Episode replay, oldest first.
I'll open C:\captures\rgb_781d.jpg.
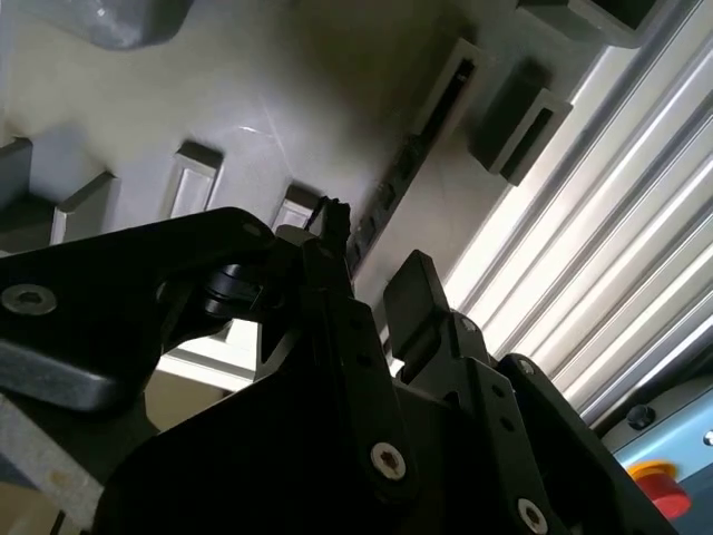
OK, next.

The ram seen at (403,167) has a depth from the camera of 7.1 inches.
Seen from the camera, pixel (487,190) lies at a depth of 7.9 inches.
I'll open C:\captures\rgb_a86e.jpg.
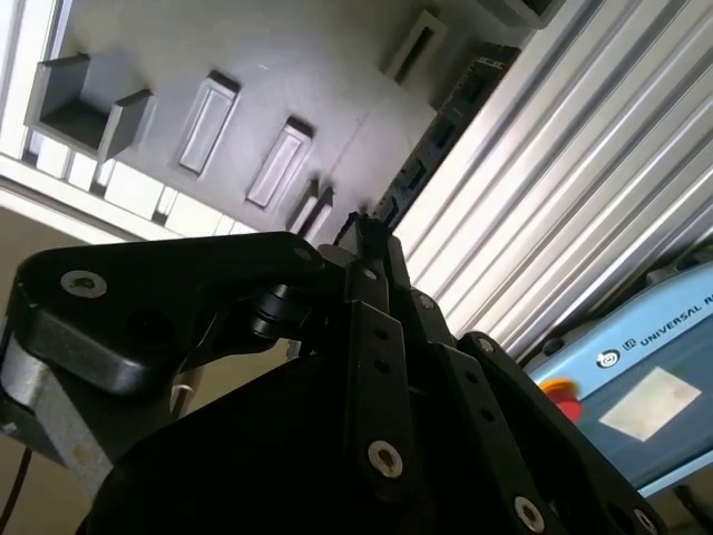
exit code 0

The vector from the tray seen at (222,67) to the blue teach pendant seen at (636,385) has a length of 14.6 inches.
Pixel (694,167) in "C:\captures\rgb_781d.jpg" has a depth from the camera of 8.2 inches.
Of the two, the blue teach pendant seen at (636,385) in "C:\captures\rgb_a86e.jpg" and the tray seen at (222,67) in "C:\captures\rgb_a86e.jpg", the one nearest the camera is the tray.
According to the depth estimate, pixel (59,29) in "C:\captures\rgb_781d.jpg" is 6.3 inches from the camera.
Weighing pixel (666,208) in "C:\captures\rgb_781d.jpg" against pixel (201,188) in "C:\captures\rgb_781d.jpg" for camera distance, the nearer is pixel (201,188) in "C:\captures\rgb_781d.jpg".
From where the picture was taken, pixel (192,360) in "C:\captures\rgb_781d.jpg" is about 10.2 inches away.
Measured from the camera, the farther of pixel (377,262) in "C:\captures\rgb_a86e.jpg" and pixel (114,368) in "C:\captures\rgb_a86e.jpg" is pixel (377,262) in "C:\captures\rgb_a86e.jpg".
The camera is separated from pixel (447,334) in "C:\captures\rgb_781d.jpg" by 4.4 inches.
